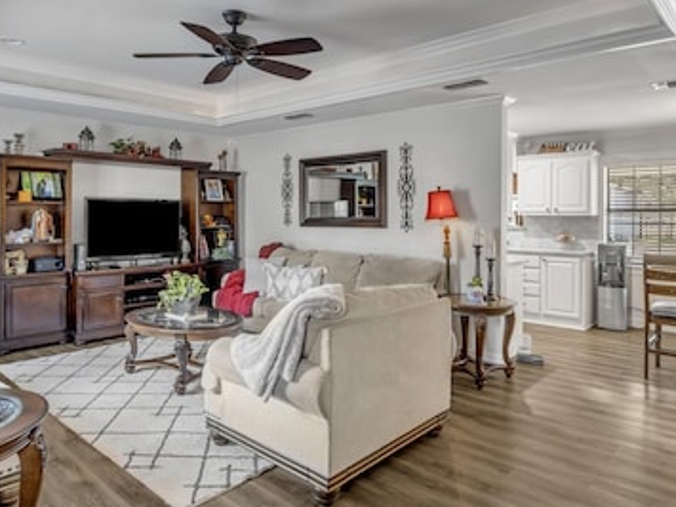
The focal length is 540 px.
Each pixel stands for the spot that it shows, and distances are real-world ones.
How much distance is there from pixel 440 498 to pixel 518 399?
1.64m

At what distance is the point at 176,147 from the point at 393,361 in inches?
174

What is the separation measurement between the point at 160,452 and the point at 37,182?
11.5 feet

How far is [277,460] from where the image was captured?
286 centimetres

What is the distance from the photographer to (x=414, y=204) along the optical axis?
546cm

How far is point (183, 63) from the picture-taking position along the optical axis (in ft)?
15.6

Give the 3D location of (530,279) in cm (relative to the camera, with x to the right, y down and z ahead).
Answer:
(239, 30, 691)

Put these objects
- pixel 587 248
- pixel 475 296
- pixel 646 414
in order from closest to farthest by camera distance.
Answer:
pixel 646 414
pixel 475 296
pixel 587 248

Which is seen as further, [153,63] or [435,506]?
[153,63]

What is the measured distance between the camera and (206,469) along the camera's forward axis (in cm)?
295

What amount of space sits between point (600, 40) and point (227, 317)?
3.29 metres

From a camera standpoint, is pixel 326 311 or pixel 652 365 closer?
pixel 326 311

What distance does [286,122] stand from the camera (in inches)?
240

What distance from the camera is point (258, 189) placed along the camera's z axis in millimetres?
7044

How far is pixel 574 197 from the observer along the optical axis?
7016 mm

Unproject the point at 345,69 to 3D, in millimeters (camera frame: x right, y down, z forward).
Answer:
(67, -1714, 4926)

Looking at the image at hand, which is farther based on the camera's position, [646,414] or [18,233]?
[18,233]

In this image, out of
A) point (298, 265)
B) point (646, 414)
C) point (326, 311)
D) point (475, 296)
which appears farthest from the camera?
point (298, 265)

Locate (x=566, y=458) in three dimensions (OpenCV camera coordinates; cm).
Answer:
(127, 113, 319)

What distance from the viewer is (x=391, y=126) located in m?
5.58

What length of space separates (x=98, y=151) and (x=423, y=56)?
3693 mm

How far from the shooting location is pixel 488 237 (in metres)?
4.97

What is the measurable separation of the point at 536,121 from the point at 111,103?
4.68m
